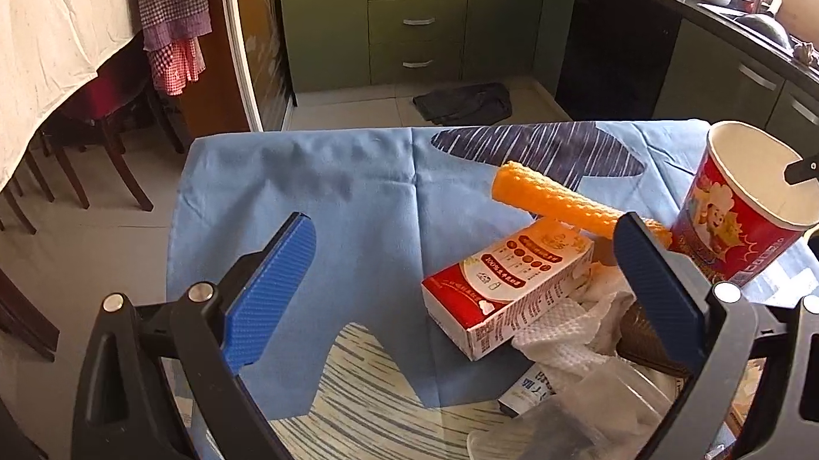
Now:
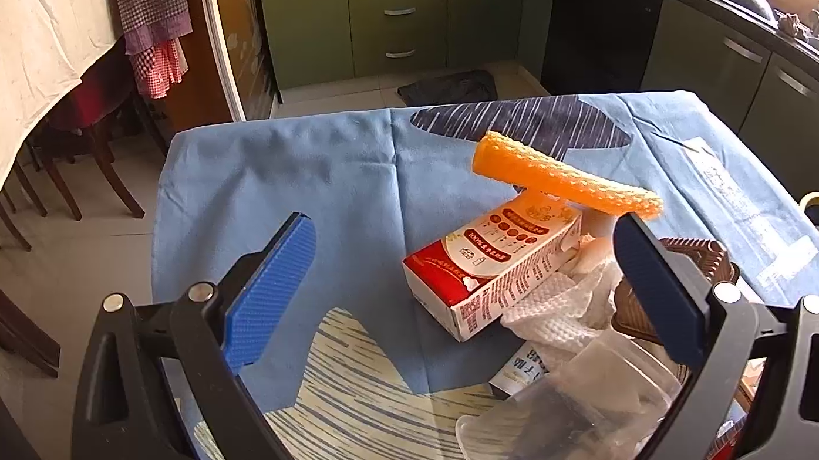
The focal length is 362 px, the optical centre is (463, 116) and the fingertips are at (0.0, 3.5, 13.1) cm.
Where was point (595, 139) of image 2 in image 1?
[610, 167]
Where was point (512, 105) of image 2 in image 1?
[531, 130]
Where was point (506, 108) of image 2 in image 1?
[525, 133]
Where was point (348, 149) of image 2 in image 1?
[369, 167]
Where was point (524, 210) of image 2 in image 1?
[539, 237]
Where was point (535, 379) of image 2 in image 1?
[541, 399]
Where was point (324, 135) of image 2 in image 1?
[346, 151]
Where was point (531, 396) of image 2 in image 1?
[537, 415]
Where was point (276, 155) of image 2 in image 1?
[297, 168]
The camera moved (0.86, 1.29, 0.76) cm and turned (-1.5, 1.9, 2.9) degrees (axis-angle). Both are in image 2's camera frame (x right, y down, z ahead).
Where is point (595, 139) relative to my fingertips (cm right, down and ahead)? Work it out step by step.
Match in image 1: (610, 167)
Lens distortion: too large to triangulate
Estimated depth: about 35.8 cm
Right of the camera: about 13.8 cm
Down from the camera: about 2.4 cm
Offset = (right, down, depth) - fingertips = (13.8, 2.4, 35.8) - (0.0, 3.5, 13.1) = (13.8, -1.1, 22.7) cm
If I closed now, would that point be between the fingertips? no
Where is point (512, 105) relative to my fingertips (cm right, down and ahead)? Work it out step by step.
Match in image 1: (531, 130)
Lens distortion: small
Without the rotation = (531, 130) rotated by (1.5, -1.9, -2.9) degrees = (519, 117)
Shift in y = 117 - 105 = 12 px
Pixels from centre = 117 - 116 = 1 px
Depth = (focal length * move down - pixels from centre * move ahead) / shift = (362 * 1.29 - 1 * 0.76) / 12 = (466.98 - 0.76) / 12 = 466.22 / 12 = 38.9 cm
Right of the camera = (x - centre x) * depth / focal length = (512 - 463) * 38.9 / 362 = 5.3 cm
Down from the camera = (y - centre y) * depth / focal length = (105 - 116) * 38.9 / 362 = -1.2 cm
Offset = (right, down, depth) - fingertips = (5.3, -1.2, 38.9) - (0.0, 3.5, 13.1) = (5.3, -4.7, 25.8) cm
If I closed now, would that point be between the fingertips? no
